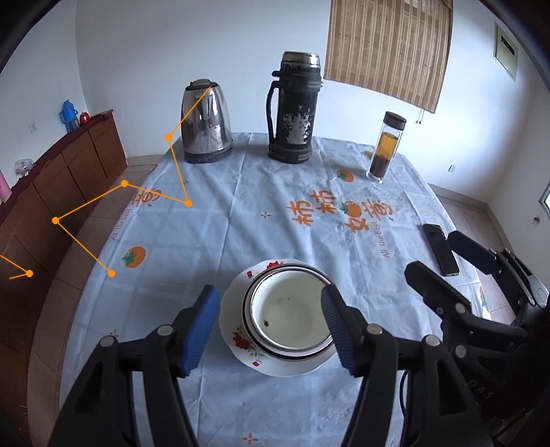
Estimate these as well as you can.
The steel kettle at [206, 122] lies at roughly 0.508 metres from the camera.
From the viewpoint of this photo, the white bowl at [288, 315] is 0.274 metres away.
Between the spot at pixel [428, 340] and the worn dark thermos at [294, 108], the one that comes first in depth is the spot at pixel [428, 340].
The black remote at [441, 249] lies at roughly 0.402 metres from the camera.
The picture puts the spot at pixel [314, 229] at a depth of 0.432 metres.
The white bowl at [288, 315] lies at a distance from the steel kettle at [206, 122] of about 0.525 metres.
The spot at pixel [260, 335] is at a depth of 0.209 metres.
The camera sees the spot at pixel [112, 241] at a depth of 0.382 metres.
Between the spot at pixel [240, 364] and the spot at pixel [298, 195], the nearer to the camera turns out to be the spot at pixel [240, 364].
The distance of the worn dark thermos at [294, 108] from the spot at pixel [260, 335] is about 0.512 metres.
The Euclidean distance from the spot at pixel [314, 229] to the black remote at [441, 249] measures 0.350 metres.
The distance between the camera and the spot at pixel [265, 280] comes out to 0.255 metres.
